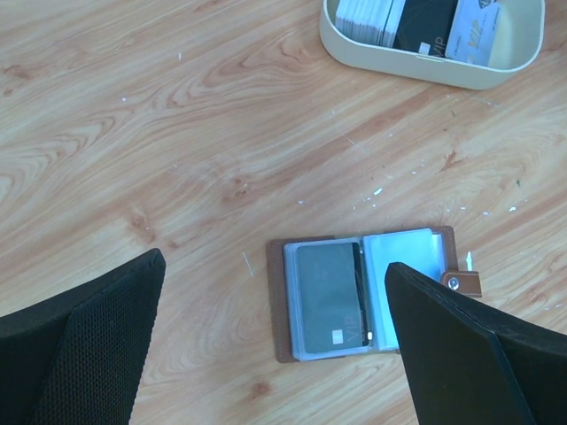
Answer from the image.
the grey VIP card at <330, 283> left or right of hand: right
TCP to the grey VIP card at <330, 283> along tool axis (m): 0.08
